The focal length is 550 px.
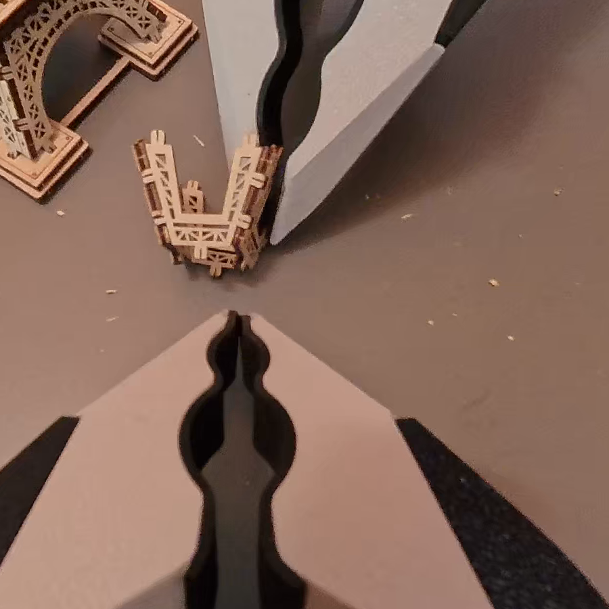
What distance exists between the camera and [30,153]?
0.164m

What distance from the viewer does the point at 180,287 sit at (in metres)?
0.165

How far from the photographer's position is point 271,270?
17.1cm

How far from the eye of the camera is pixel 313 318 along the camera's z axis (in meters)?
0.167

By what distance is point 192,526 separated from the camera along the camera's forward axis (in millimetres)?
71

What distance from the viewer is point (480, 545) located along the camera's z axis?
7.4 centimetres

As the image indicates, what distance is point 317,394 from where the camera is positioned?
0.337 ft
